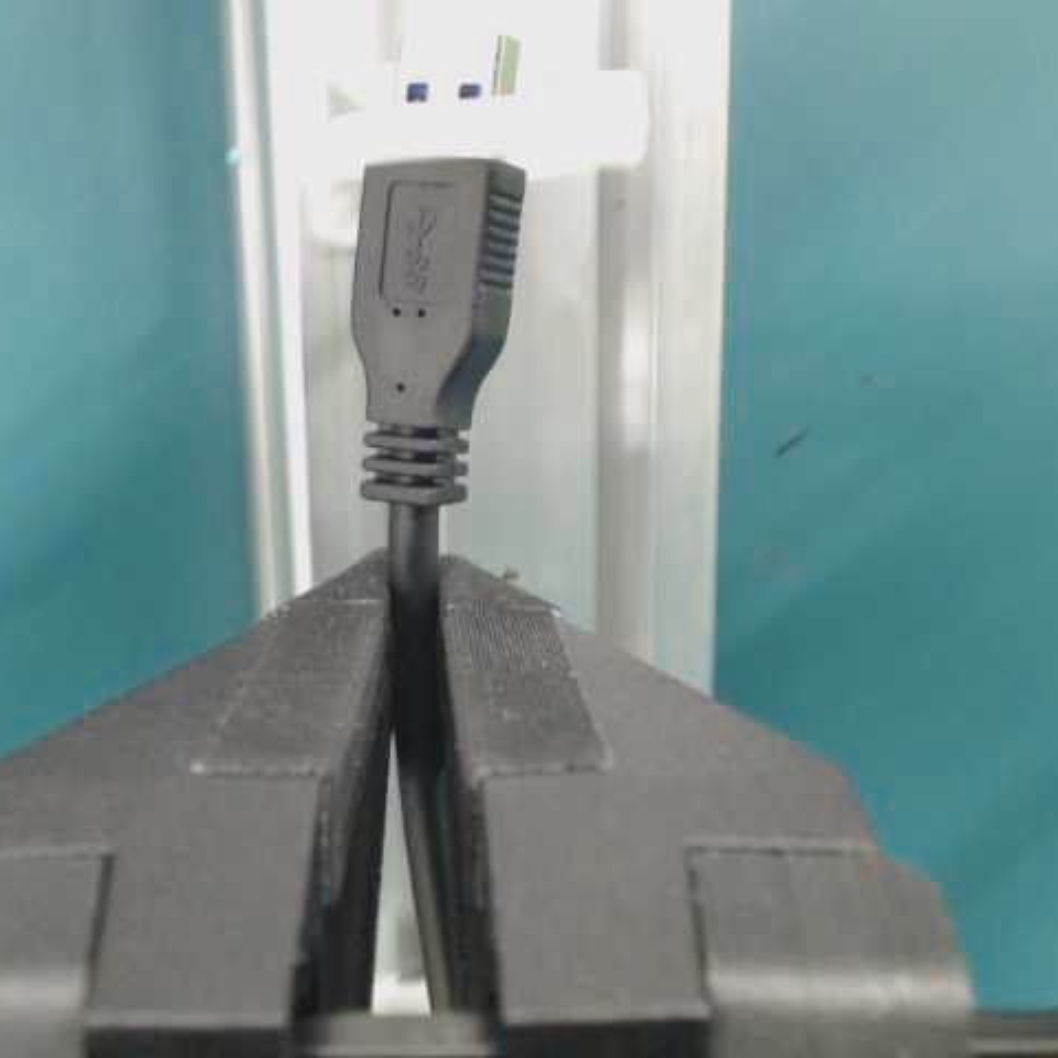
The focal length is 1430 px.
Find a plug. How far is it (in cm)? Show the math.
Location: (439, 221)
Edges: (409, 503), (446, 159)
Span in pixels = sqrt((446 - 409)**2 + (503 - 159)**2) = 346 px
Actual span ~ 3.1 cm
Depth = focal length * actual span / span in pixels = 1430 * 3.1 / 346 = 12.8 cm
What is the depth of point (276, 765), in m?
0.097
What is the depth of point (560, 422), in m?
0.187
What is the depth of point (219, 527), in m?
0.204
